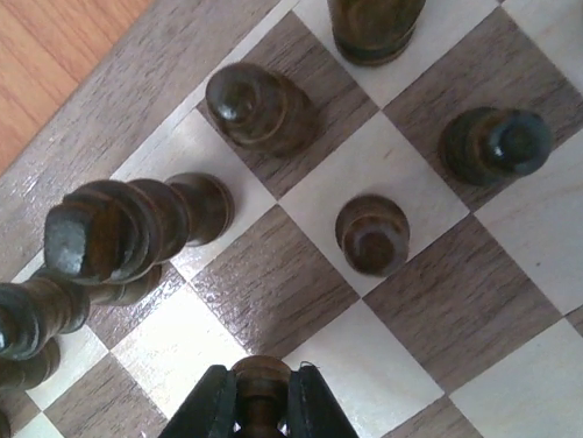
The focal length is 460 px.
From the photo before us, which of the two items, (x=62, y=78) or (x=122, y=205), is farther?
(x=62, y=78)

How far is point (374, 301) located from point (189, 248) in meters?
0.046

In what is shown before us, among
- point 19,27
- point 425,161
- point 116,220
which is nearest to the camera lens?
point 116,220

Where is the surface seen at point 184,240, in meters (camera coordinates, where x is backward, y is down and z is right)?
(-0.080, 0.004, -0.019)

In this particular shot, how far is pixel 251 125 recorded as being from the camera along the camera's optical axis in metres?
0.067

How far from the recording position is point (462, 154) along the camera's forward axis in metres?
0.086

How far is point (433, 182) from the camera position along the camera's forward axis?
10.1 cm

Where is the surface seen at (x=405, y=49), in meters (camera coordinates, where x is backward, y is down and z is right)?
(-0.097, -0.035, 0.024)

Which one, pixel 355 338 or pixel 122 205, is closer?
pixel 122 205

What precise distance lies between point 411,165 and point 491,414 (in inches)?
2.34

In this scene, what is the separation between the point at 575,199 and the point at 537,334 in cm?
3.0

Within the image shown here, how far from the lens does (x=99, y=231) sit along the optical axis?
0.059 m

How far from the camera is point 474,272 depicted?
10.2 centimetres

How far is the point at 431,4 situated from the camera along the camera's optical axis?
3.82 inches

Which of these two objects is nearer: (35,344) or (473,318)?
(35,344)

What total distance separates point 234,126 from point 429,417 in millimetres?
83

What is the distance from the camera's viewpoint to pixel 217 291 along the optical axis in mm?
112

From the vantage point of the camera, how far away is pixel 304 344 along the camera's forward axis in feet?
0.361

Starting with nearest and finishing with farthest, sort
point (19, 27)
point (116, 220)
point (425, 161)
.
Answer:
point (116, 220), point (425, 161), point (19, 27)

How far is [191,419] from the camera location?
65 mm

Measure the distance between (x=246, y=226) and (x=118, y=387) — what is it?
5.8cm

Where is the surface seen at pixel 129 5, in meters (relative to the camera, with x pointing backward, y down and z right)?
(-0.131, -0.062, -0.047)
